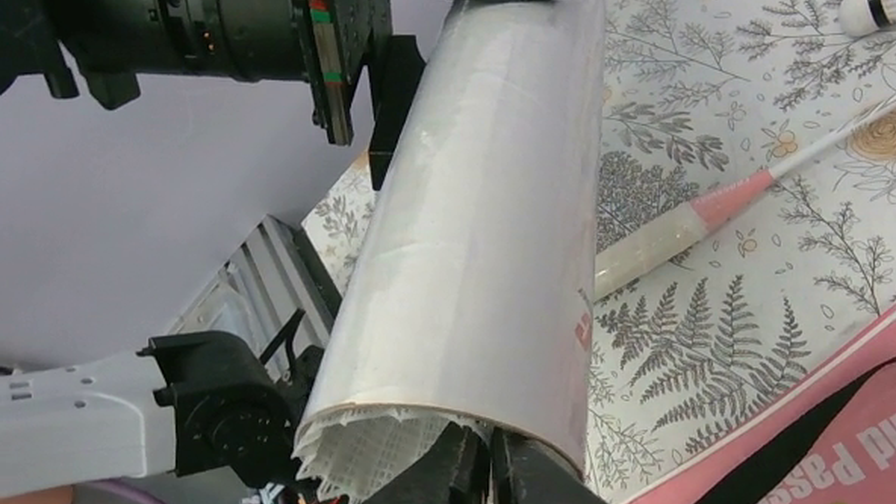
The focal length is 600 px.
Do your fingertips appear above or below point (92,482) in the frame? In the frame, the fingertips are above point (92,482).
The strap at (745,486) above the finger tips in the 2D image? No.
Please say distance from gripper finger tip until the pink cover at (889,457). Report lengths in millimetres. Estimated at 211 millimetres.
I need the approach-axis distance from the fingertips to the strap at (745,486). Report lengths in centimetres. 4.5 centimetres from the fingertips.
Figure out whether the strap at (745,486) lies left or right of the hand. From what I can see, right.
